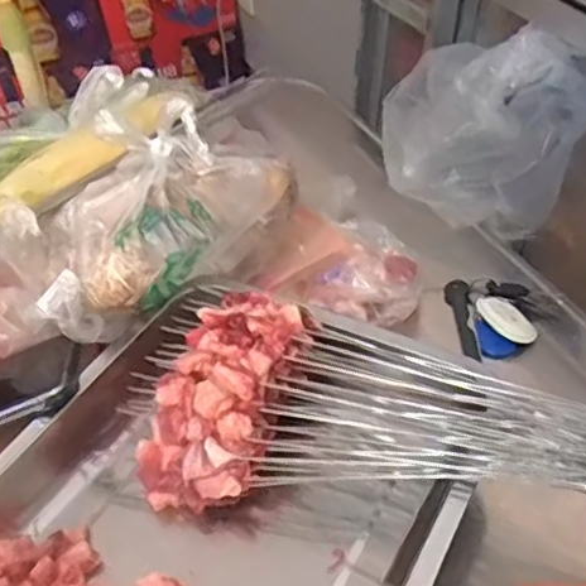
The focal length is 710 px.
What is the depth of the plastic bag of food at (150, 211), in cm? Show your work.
Endpoints: (60, 333), (278, 160)
Physical size ≈ 19.8 cm
Size in pixels = √((278 - 60)² + (333 - 160)²) = 278 px
Depth = focal length · physical size / size in pixels = 710 · 19.8 / 278 = 50.6 cm
